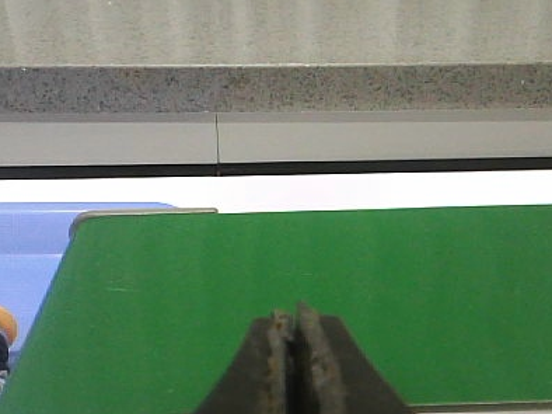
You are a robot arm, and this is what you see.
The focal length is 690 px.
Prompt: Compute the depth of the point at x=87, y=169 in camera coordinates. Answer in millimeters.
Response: around 579 mm

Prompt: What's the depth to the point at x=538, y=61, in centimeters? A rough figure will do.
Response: around 54 cm

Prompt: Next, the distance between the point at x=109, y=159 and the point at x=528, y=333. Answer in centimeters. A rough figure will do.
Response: around 39 cm

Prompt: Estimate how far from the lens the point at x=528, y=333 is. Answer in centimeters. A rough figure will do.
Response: around 29 cm

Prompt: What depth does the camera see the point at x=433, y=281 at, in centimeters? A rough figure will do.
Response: around 32 cm

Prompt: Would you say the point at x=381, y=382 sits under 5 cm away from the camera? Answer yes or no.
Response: no

